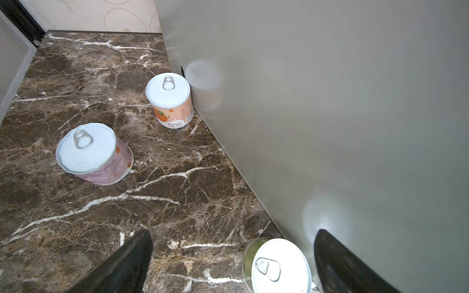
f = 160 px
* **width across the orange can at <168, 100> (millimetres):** 70
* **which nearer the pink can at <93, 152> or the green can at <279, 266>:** green can
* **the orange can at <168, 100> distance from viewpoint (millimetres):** 283
